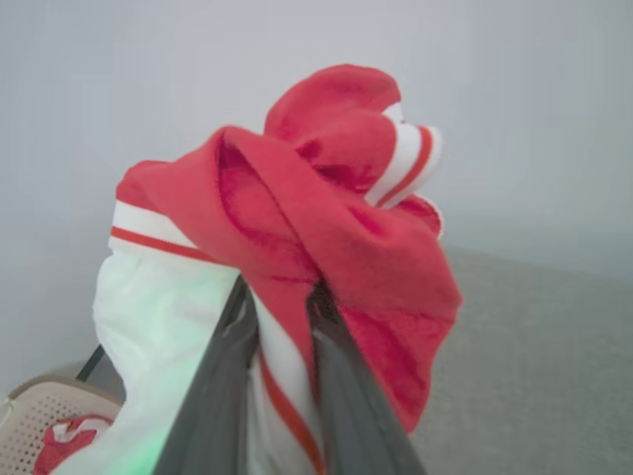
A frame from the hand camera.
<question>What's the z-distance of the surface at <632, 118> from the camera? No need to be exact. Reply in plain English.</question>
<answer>It's about 32 centimetres away.</answer>
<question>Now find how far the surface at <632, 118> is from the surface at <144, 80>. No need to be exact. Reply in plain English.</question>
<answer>It's about 54 centimetres.</answer>
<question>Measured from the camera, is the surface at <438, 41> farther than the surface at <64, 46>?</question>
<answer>no</answer>
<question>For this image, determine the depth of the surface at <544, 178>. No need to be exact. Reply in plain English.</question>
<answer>Estimated at 39 centimetres.</answer>
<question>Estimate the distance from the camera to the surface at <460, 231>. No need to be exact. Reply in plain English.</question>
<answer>Maybe 47 centimetres.</answer>
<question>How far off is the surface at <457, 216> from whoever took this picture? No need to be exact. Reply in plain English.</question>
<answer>Looks like 46 centimetres.</answer>
